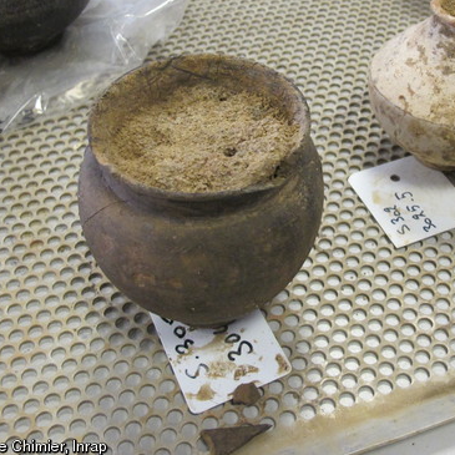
Prompt: How far is the pottery rim at 225,64 from the dark object on table at 201,187? [cm] Format: JSON
Response: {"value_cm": 8.0}

Prompt: What's the distance from my viewpoint to the paper label on tray at 221,358? [cm] Format: JSON
Response: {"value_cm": 46.6}

Prompt: Of the dark object on table at 201,187 and point 35,283, which sits deeper in the scene? Format: JSON
Response: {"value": "point 35,283"}

Prompt: between point 231,294 and point 31,269 which is further from camera
Format: JSON
Response: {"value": "point 31,269"}

Prompt: Tell me the distance from the viewpoint to point 449,1. [cm] Format: JSON
Response: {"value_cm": 53.1}

Prompt: How far does the camera sit from the pottery rim at 225,64? [cm] Format: JSON
Response: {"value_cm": 46.5}

Prompt: How far apart, point to point, are point 35,283 and the paper label on tray at 221,358? [cm] Format: JSON
Response: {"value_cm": 11.8}

Prompt: What's the as-the-crow-flies distance from point 31,269 to point 449,1? [cm] Format: JSON
Response: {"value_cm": 28.3}

